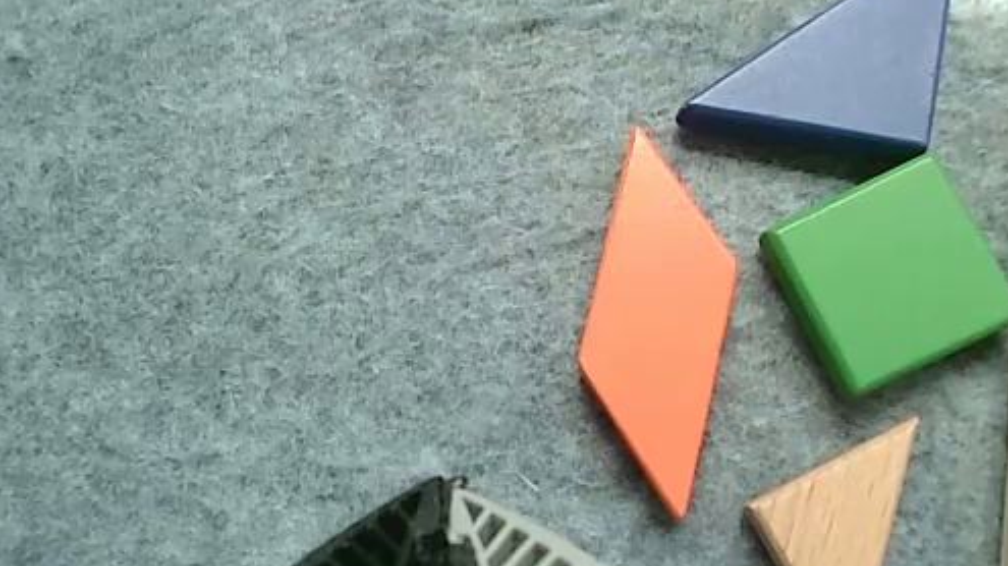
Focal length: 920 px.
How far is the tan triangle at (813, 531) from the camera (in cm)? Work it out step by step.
Real size ≈ 2.4 cm
Opposite edges: (750, 516), (885, 549)
Size in the image = √((885 - 750)² + (549 - 516)²) = 139 px
Distance = focal length × real size / size in the image = 920 × 2.4 / 139 = 15.9 cm
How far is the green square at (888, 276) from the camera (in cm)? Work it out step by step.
Real size ≈ 3.6 cm
Opposite edges: (800, 319), (978, 233)
Size in the image = √((978 - 800)² + (319 - 233)²) = 198 px
Distance = focal length × real size / size in the image = 920 × 3.6 / 198 = 16.7 cm
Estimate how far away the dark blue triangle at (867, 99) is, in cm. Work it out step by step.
Real size ≈ 3.2 cm
Opposite edges: (814, 19), (905, 156)
Size in the image = √((905 - 814)² + (156 - 19)²) = 164 px
Distance = focal length × real size / size in the image = 920 × 3.2 / 164 = 18.0 cm
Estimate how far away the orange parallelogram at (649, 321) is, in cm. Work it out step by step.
Real size ≈ 2.5 cm
Opposite edges: (588, 308), (723, 338)
Size in the image = √((723 - 588)² + (338 - 308)²) = 138 px
Distance = focal length × real size / size in the image = 920 × 2.5 / 138 = 16.7 cm
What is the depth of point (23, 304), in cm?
19.1
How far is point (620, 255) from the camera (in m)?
0.17
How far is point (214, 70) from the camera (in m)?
0.20
